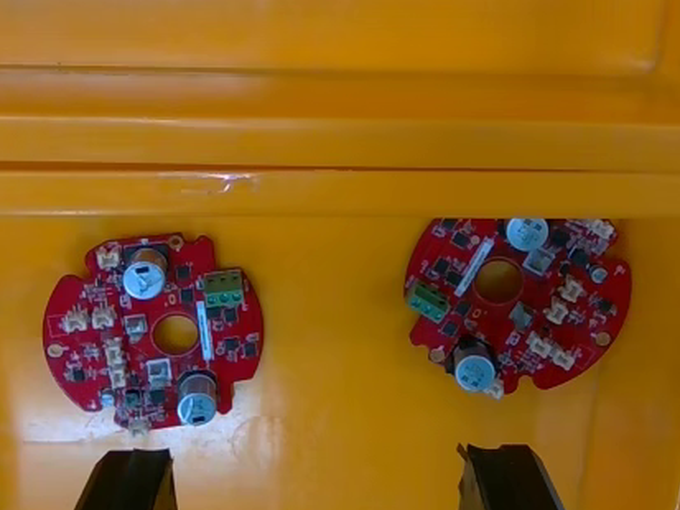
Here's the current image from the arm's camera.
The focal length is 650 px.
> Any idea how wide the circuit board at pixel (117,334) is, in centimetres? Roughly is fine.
9
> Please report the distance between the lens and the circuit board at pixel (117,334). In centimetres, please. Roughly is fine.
28
